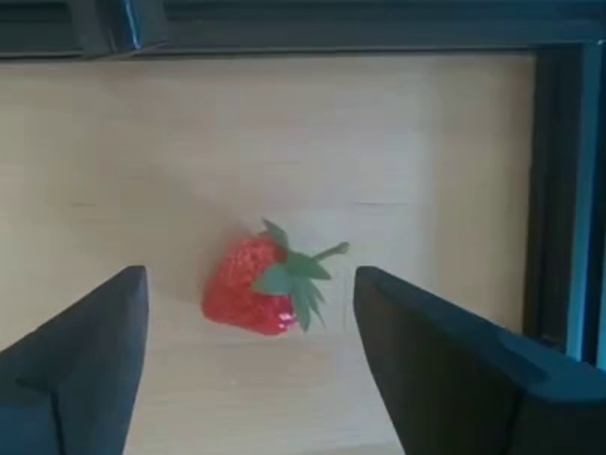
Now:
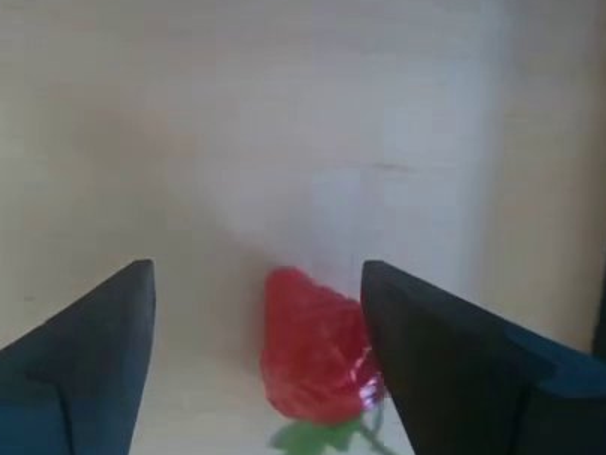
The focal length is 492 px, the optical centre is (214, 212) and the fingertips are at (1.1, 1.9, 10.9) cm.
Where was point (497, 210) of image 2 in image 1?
[441, 231]
